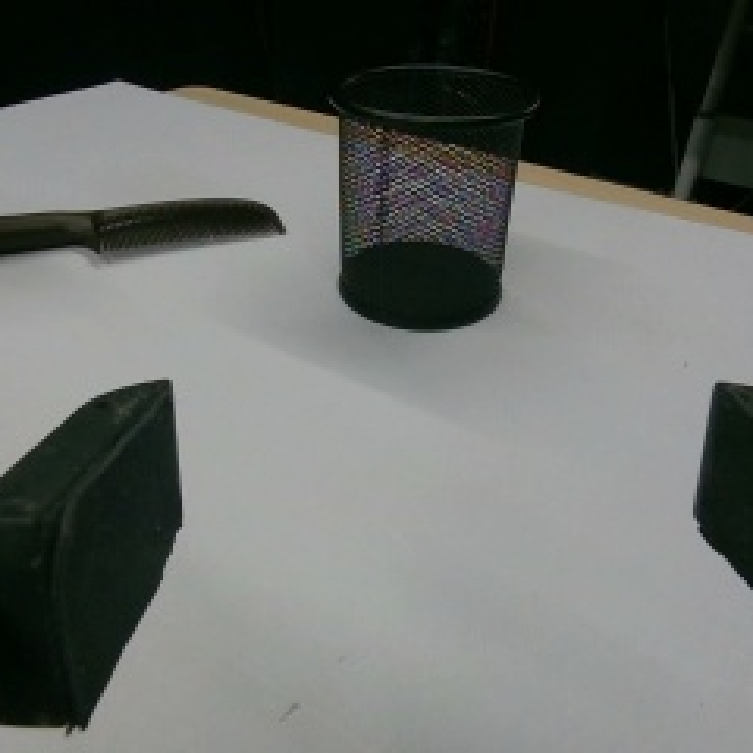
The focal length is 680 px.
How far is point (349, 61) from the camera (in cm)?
166.6
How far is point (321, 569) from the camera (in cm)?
21.2
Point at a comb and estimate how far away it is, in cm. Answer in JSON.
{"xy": [139, 224], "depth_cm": 37.5}
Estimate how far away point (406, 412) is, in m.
0.274
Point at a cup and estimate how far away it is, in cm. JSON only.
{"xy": [431, 196], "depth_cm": 28.2}
